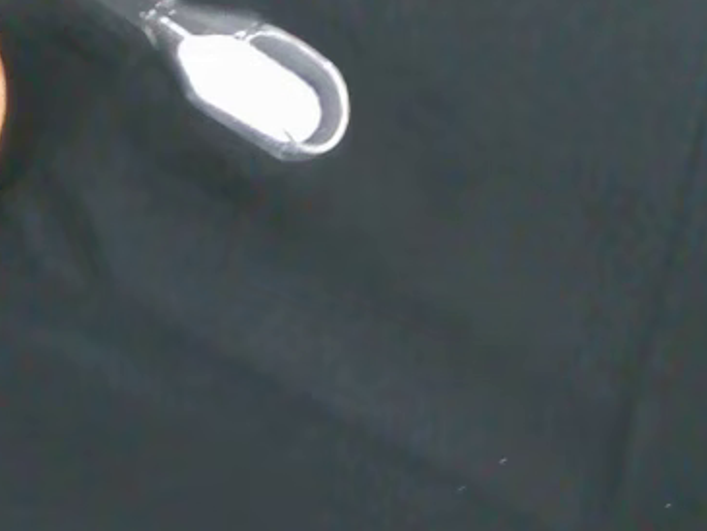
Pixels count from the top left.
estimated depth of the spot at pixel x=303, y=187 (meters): 0.39
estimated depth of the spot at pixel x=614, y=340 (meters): 0.44
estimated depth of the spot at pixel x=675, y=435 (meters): 0.44
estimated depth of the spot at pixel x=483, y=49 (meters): 0.44
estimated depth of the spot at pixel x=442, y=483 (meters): 0.39
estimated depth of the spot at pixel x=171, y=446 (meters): 0.35
